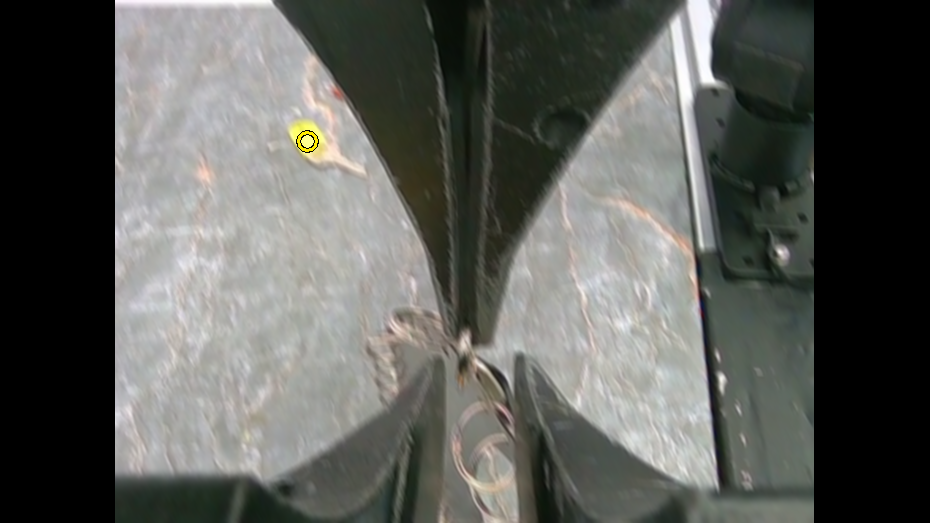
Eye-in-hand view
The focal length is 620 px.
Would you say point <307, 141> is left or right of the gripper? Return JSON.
{"estimate": "left"}
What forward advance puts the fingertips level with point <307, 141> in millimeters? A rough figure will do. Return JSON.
{"estimate_mm": 328}
